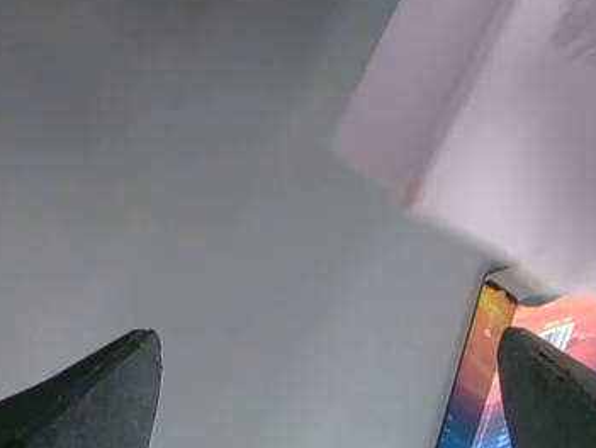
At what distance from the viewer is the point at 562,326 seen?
0.347 meters

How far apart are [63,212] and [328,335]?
132 mm

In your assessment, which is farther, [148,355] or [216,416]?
[216,416]

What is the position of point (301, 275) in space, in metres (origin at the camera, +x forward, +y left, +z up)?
(0.267, -0.002, -0.021)

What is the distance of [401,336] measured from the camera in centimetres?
32.0

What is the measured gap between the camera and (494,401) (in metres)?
0.351

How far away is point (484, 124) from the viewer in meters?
0.131

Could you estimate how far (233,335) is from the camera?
0.262 metres

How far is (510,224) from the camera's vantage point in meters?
0.134

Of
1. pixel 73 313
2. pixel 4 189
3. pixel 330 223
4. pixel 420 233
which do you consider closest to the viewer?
pixel 4 189

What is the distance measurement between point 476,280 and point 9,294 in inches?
8.58

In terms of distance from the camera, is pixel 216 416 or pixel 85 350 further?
pixel 216 416

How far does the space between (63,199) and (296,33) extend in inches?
3.52

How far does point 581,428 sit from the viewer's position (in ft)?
0.308

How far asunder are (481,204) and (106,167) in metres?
0.119

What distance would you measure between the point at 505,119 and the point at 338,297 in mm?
163

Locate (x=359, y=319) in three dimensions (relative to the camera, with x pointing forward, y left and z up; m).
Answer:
(0.298, -0.028, -0.043)

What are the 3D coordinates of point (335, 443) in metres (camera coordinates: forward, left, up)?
(0.332, -0.019, -0.112)

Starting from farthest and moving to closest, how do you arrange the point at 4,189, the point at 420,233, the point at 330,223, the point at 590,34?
the point at 420,233 → the point at 330,223 → the point at 4,189 → the point at 590,34

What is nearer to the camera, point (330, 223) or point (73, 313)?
point (73, 313)

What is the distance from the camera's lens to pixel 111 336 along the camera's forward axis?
23.3 centimetres

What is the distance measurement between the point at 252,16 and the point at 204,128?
0.037m

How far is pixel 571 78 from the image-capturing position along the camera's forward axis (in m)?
0.128
